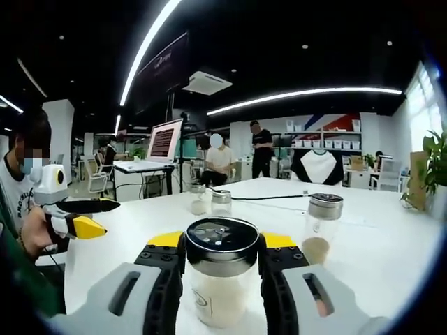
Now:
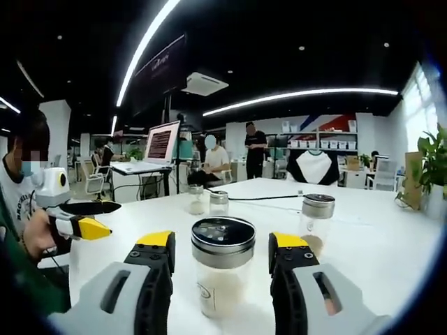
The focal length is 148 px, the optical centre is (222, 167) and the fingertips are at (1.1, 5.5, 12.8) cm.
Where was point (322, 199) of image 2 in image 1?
[329, 199]
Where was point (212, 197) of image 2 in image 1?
[214, 196]
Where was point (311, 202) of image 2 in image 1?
[319, 202]
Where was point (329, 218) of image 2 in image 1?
[337, 219]
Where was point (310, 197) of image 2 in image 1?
[317, 196]
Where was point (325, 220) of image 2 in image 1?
[333, 221]
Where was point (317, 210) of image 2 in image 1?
[325, 210]
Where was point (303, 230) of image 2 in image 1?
[309, 232]
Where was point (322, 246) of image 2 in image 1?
[328, 248]
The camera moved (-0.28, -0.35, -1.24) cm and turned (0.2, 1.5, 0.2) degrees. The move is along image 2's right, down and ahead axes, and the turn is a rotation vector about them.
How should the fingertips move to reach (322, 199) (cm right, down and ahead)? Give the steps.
Same point in image 1: (329, 199)
Lens distortion: too large to triangulate
Depth ≈ 17.2 cm
Right of the camera ≈ 14.3 cm
Down from the camera ≈ 4.6 cm
From the fingertips = (right, down, depth) - fingertips = (14.3, 4.6, 17.2) - (1.1, 5.5, 12.8) = (13.2, -0.9, 4.4) cm
Would the fingertips close on that exact spot? no
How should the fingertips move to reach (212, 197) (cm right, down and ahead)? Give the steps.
Same point in image 1: (214, 196)
Lens distortion: small
Without the rotation = (214, 196) rotated by (-0.2, -1.5, -0.2) degrees = (210, 197)
Shift in x = 210 - 212 = -2 px, too small to triangulate
Depth ≈ 33.8 cm
Right of the camera = (x - centre x) × depth / focal length = (212 - 222) × 33.8 / 148 = -2.3 cm
Down from the camera = (y - centre y) × depth / focal length = (197 - 167) × 33.8 / 148 = 6.9 cm
From the fingertips = (right, down, depth) - fingertips = (-2.3, 6.9, 33.8) - (1.1, 5.5, 12.8) = (-3.4, 1.4, 21.0) cm
Would the fingertips close on that exact spot? no
